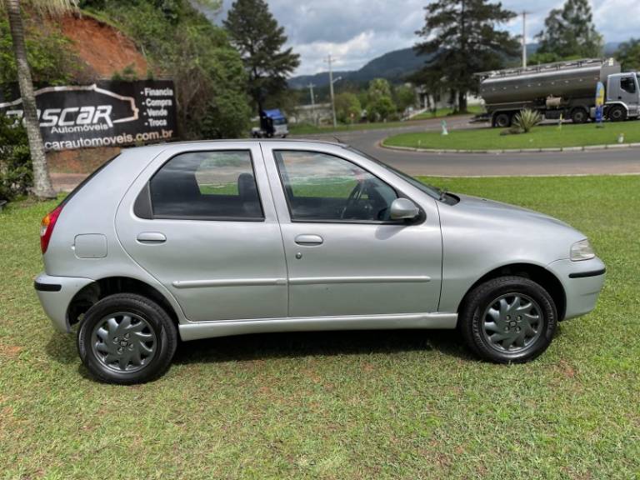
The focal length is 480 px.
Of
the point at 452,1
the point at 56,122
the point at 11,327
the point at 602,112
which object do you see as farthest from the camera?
the point at 452,1

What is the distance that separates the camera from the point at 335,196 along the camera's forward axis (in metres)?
3.57

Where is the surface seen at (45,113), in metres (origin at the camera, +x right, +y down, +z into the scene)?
(-9.67, -4.45, 16.98)

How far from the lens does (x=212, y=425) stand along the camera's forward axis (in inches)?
116

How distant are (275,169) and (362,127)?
5224 cm

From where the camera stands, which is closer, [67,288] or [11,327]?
[67,288]

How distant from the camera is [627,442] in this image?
2639 millimetres

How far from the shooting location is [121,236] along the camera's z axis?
3.23 meters

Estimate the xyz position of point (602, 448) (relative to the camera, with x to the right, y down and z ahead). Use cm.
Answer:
(153, 113, 261)

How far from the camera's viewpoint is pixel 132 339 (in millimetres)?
3350

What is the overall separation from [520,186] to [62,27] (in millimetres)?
20079

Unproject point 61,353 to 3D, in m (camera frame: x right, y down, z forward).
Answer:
(-2.10, 0.92, 3.91)

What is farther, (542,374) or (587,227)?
(587,227)

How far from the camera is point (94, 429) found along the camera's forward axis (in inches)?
116

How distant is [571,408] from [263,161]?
101 inches

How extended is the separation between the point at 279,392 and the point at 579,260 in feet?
7.55

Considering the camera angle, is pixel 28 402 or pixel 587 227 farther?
pixel 587 227

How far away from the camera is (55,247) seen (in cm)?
328

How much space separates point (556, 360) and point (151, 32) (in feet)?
91.5

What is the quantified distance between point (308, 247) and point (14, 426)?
214 cm

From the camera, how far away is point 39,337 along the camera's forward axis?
420 centimetres

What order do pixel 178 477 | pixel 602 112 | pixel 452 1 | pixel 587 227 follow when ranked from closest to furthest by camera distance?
pixel 178 477 → pixel 587 227 → pixel 602 112 → pixel 452 1

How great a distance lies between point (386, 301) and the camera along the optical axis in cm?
340
